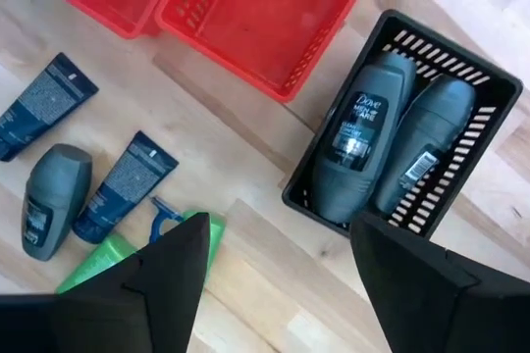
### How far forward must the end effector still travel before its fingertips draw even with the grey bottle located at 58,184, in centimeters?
Approx. 13.8 cm

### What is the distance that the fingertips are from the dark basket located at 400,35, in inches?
Approx. 7.7 in

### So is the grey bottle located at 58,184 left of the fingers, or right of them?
Left

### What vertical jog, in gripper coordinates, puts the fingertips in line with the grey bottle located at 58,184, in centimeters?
Down: 4.1 cm

